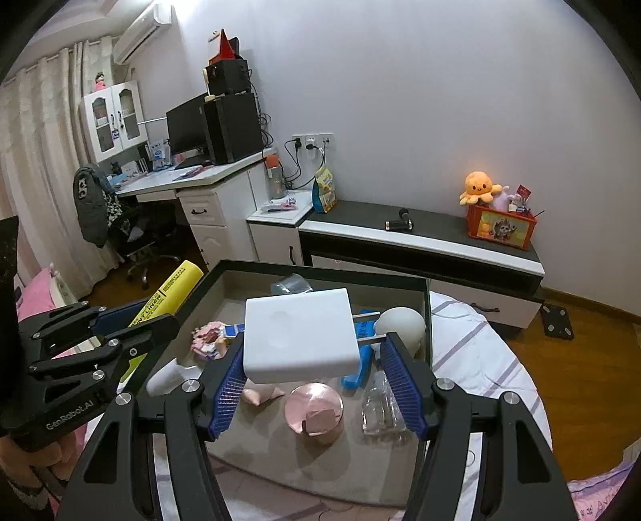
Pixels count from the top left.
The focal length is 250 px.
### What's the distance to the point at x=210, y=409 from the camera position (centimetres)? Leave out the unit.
6.5

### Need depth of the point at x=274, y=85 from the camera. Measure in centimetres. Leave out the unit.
105.9

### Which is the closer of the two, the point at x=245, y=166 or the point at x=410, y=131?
point at x=410, y=131

